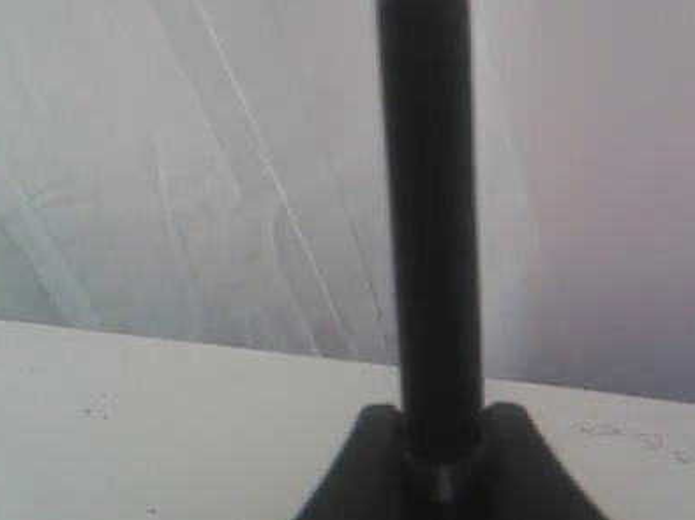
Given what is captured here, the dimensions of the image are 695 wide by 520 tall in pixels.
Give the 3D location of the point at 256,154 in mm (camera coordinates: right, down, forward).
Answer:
(-67, -79, 656)

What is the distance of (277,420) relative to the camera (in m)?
0.558

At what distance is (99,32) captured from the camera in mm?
681

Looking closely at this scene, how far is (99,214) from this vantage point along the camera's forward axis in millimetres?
824

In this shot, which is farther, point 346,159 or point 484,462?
point 346,159

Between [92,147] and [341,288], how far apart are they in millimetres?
258

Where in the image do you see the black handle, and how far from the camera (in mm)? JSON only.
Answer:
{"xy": [433, 193], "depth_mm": 89}

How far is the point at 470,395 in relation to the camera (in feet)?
0.322

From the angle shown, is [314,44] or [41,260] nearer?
[314,44]

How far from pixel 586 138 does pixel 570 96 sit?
0.088 feet

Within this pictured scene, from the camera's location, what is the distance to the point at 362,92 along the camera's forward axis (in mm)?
563

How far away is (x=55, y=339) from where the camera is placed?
2.466 ft

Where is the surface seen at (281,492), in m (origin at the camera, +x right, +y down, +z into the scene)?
(-0.037, 0.131, 0.500)

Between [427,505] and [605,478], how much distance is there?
1.173ft

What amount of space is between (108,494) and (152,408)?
7.8 centimetres

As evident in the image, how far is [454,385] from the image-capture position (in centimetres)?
9.7

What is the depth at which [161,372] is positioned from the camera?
655mm

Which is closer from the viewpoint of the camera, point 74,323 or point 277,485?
point 277,485
